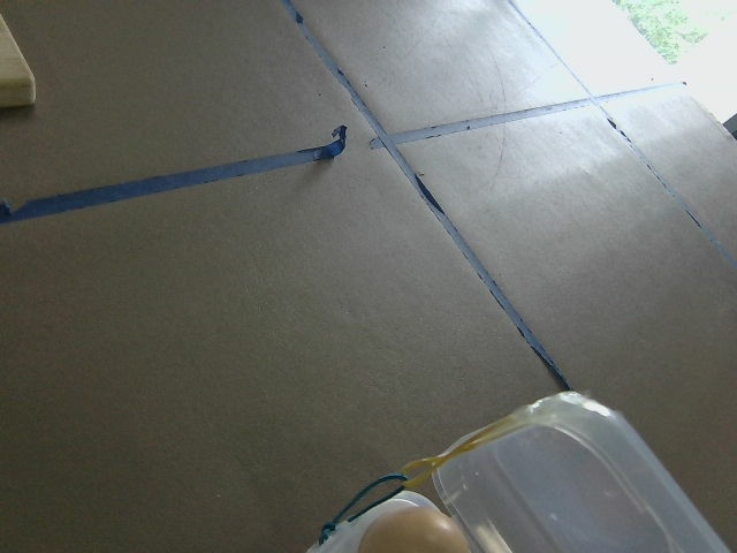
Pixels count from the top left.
I'd like the distance from the camera to the spot at pixel (48, 446).
a) 8 in
b) 4 in
a
I'd like the distance from the camera to the spot at pixel (587, 48).
a) 64 in
b) 31 in
b
I'd like the distance from the camera to the spot at pixel (89, 20).
a) 59 in
b) 22 in
c) 13 in
d) 36 in
c
I'd like the distance from the camera to the spot at pixel (357, 372).
a) 12 in
b) 18 in
c) 29 in
d) 7 in
a
